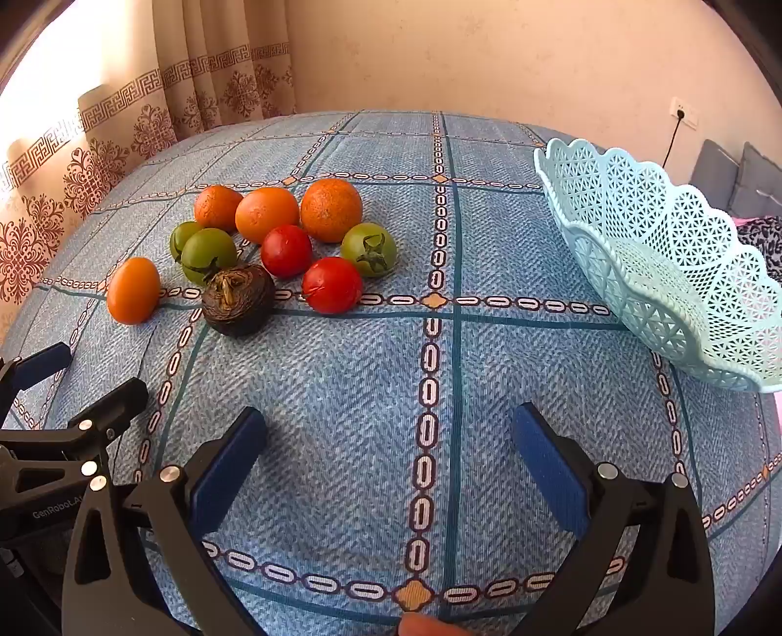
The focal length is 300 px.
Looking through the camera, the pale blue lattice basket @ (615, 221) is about 17.8 centimeters away.
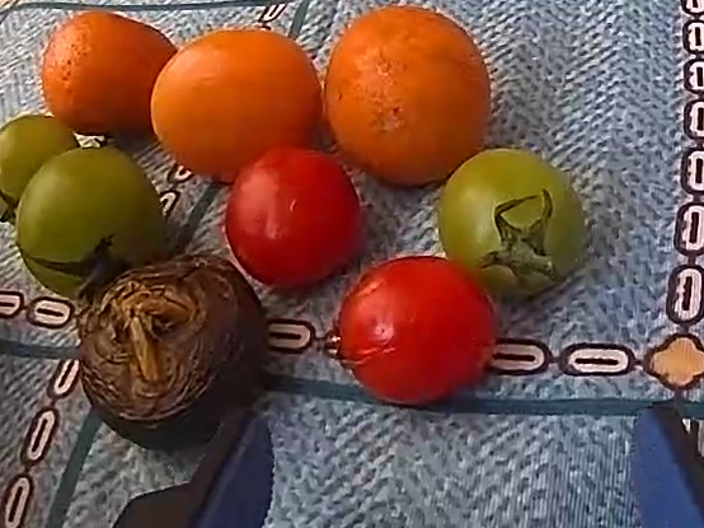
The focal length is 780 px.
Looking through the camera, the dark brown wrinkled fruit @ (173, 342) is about 13.9 centimeters away.
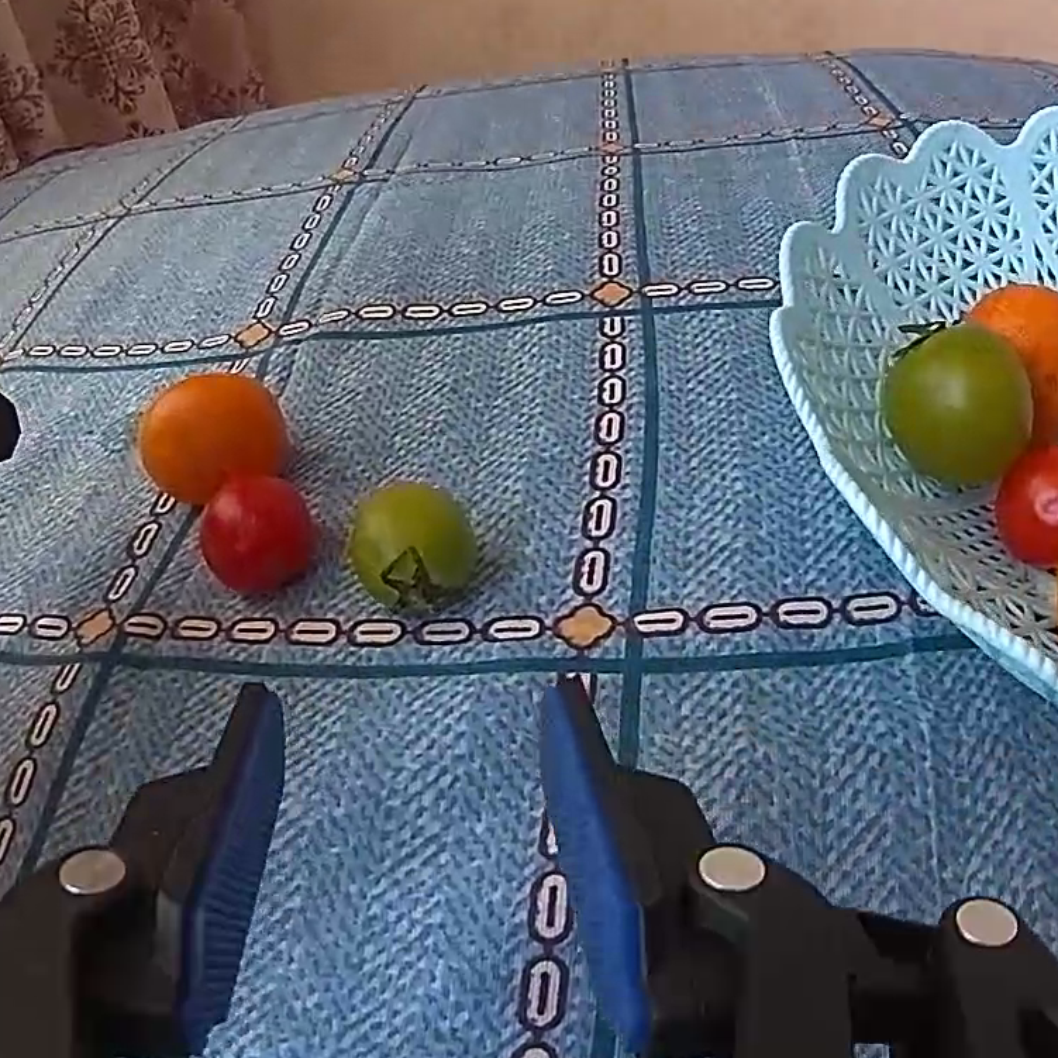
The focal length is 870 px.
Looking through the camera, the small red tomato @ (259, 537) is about 20.8 centimeters away.
